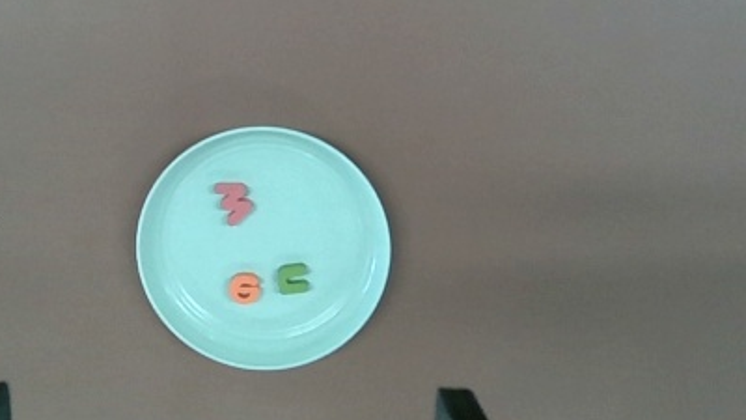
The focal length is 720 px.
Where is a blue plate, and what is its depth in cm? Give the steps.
Pixel: (262, 236)
Opposite edges: (137, 248), (388, 248)
Span in pixels = 388 - 137 = 251 px
Real span ≈ 19.8 cm
Distance = focal length · real span / span in pixels = 720 · 19.8 / 251 = 56.8 cm
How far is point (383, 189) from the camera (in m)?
0.574
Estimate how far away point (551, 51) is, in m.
0.550
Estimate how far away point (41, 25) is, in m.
0.564
